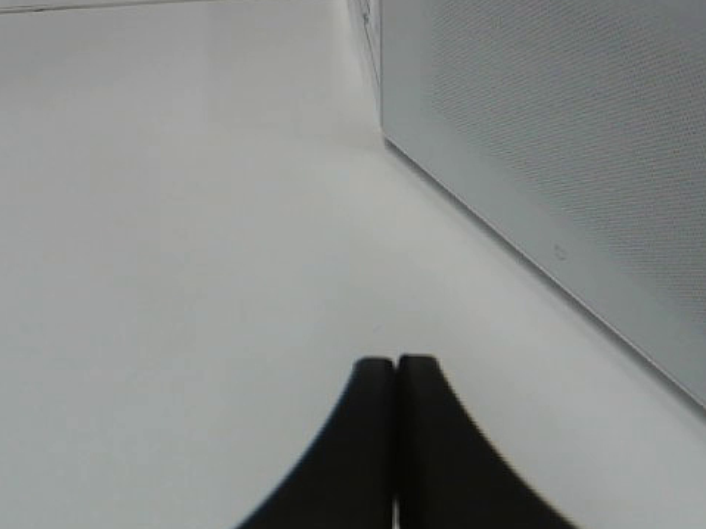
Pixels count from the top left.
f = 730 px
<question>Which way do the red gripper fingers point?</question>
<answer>The gripper fingers are black, not red, and they point up into the picture.</answer>
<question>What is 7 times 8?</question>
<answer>7 times 8 is 56.</answer>
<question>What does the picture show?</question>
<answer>A black two-fingered gripper over a plain pale surface, with a whitish panel with a fine dotted pattern standing on the right.</answer>
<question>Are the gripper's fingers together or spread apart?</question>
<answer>Together, nearly touching</answer>
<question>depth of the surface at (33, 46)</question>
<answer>624 mm.</answer>
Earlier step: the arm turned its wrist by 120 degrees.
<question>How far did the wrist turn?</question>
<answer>120 degrees</answer>
